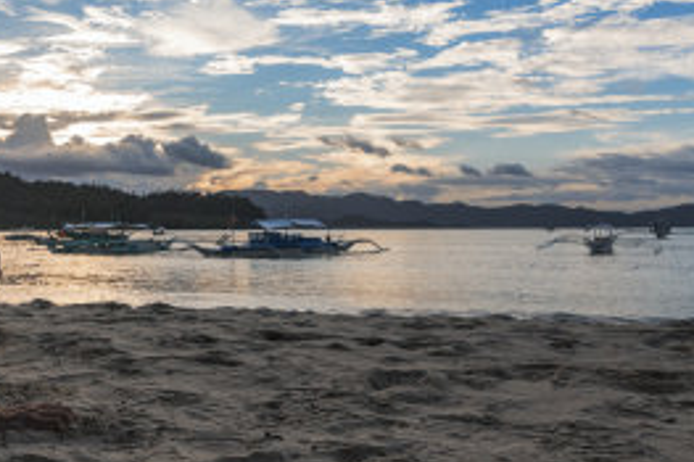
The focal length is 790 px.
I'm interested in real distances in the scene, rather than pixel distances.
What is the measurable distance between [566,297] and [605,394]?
18883 mm

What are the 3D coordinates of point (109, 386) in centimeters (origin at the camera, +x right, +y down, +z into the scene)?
(-113, 72, 373)

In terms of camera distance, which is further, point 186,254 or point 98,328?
point 186,254

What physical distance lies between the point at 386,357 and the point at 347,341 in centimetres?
73

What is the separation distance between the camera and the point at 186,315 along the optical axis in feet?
25.0

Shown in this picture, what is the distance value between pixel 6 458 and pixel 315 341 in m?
3.54

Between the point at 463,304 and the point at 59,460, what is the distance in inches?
639

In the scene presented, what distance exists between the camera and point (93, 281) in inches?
893

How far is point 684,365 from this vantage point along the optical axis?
17.1ft

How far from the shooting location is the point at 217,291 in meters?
19.8

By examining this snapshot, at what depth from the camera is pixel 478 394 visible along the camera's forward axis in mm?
4057

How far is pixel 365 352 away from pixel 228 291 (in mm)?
15009

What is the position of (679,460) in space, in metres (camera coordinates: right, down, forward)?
(1.13, 0.77, 2.98)

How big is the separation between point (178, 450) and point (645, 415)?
2098mm

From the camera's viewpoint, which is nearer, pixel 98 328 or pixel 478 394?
pixel 478 394

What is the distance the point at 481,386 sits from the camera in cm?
427

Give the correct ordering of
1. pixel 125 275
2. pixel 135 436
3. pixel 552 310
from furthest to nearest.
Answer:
pixel 125 275 > pixel 552 310 > pixel 135 436

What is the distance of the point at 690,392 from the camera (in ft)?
14.3

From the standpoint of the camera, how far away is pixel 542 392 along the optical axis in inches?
164

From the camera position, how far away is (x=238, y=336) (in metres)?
5.86

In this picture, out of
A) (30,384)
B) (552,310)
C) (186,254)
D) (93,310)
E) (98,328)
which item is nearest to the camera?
(30,384)

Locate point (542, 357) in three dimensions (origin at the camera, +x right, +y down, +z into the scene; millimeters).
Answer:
(1209, 773, 5308)

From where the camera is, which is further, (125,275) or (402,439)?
(125,275)
